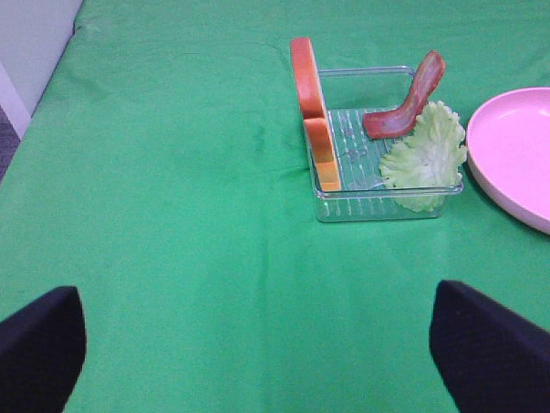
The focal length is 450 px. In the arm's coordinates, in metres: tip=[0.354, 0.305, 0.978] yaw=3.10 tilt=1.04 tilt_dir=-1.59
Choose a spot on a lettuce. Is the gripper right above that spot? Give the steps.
Lettuce: pixel (425, 159)
Where the gripper would land: below the picture
Gap right in the picture ~ 0.174 m
Gap up in the picture ~ 0.271 m
Picture right, in the arm's axes = (cos(yaw), sin(yaw)) = (cos(3.10), sin(3.10)) = (-0.999, 0.042)
Picture up, in the arm's axes = (-sin(yaw), cos(yaw)) = (-0.042, -0.999)
Move = gap right * picture right + gap up * picture up = 0.174 * (-0.999, 0.042) + 0.271 * (-0.042, -0.999) = (-0.185, -0.263) m
Target = tip + move = (0.354, 0.305) + (-0.185, -0.263) = (0.169, 0.042) m
Distance to move = sqrt((-0.185)**2 + (-0.263)**2) = 0.322 m
Lined up (within 0.02 m)? 0.322 >= 0.02, so no
